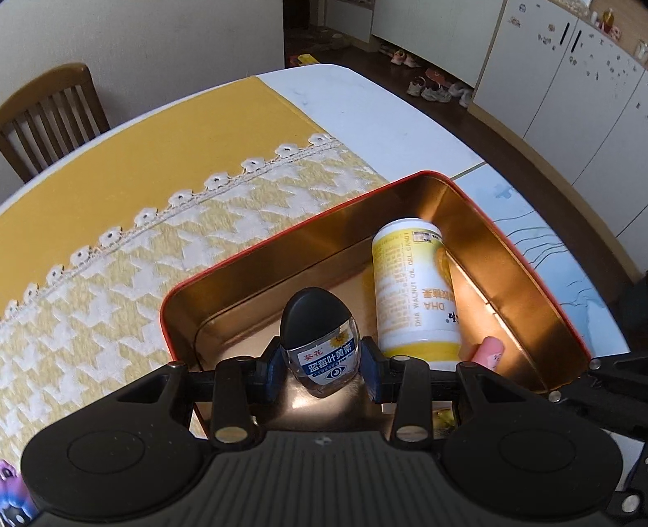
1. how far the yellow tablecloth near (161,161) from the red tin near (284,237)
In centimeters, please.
Approximately 19.4cm
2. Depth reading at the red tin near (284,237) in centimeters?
Approximately 15.3cm
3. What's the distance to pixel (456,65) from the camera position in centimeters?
Approximately 150.2cm
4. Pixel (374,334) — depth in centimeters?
Approximately 18.4cm
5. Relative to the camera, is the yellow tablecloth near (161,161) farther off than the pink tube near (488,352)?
Yes
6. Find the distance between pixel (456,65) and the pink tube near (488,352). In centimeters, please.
Approximately 200.2cm
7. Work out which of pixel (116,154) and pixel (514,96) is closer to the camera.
Pixel (116,154)
